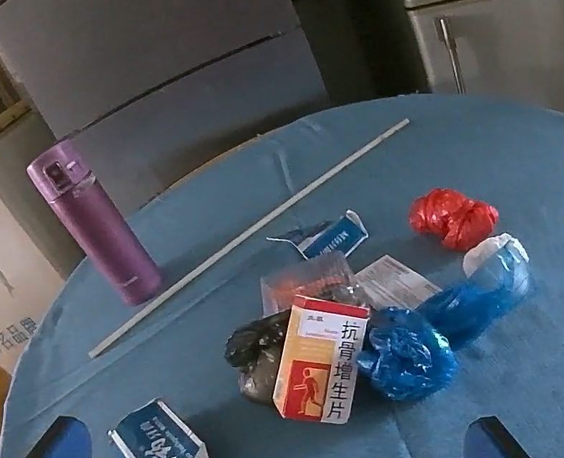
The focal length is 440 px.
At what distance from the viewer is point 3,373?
1083mm

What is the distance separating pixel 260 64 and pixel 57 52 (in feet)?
1.361

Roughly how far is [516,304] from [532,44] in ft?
2.894

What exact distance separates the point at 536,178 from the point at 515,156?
5.8 centimetres

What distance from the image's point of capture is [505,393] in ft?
0.906

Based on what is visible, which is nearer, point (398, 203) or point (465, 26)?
point (398, 203)

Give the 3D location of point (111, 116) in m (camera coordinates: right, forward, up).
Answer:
(-0.351, 0.850, 0.243)

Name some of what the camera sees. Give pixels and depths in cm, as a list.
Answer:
- purple flask (98, 225): 49.0 cm
- long white stick (274, 214): 59.3 cm
- black bag (254, 354): 34.4 cm
- orange-and-white box (319, 365): 29.7 cm
- blue cloth (562, 446): 22.5 cm

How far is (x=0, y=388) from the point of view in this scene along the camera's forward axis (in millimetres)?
1019

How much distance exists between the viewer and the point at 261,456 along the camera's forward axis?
30.9cm

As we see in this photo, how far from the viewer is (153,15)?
29.87 inches

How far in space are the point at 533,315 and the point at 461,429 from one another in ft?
0.395

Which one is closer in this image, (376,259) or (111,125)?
(376,259)

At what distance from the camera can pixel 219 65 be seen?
2.739 feet

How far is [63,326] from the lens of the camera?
1.906ft

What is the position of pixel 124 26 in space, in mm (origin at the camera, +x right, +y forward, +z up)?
(-301, 759, 408)

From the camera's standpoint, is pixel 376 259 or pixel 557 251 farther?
pixel 376 259

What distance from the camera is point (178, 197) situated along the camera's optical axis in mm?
771
